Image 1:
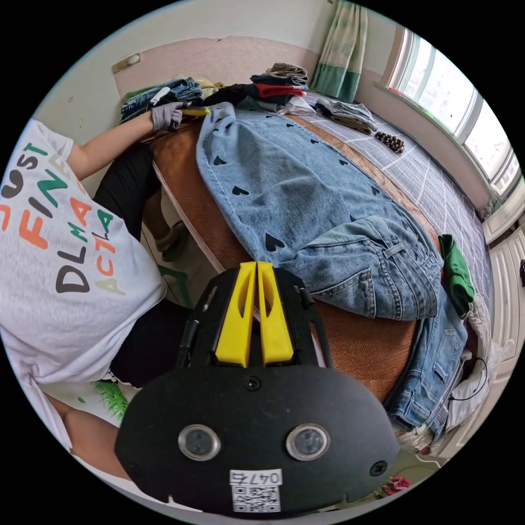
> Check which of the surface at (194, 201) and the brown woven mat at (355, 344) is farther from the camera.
The surface at (194, 201).
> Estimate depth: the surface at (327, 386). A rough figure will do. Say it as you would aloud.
Forty-three millimetres.
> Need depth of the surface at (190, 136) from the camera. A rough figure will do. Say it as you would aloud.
Four hundred eighty-nine millimetres.
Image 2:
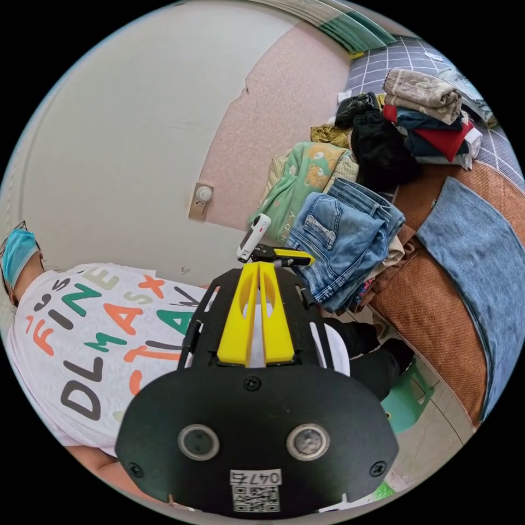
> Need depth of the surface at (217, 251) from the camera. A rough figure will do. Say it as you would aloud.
Eight hundred forty-three millimetres.
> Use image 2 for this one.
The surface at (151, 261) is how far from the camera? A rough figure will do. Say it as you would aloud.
Seven hundred fourteen millimetres.
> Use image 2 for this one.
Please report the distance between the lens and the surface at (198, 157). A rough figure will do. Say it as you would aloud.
Five hundred seventy-eight millimetres.
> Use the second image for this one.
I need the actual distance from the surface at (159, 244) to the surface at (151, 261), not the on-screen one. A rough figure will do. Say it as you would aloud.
One hundred thirteen millimetres.
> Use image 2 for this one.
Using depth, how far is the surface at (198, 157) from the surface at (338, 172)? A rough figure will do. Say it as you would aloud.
Six hundred twenty-eight millimetres.
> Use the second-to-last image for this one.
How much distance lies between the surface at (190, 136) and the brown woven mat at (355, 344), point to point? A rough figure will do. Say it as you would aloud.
Nine hundred forty-five millimetres.
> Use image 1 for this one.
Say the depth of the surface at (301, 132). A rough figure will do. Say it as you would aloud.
Five hundred seventy-nine millimetres.
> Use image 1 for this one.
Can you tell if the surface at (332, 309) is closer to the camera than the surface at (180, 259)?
Yes.
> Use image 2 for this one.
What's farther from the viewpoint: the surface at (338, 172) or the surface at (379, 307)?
The surface at (338, 172).
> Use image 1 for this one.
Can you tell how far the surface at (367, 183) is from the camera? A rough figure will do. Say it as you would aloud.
Four hundred eighty millimetres.
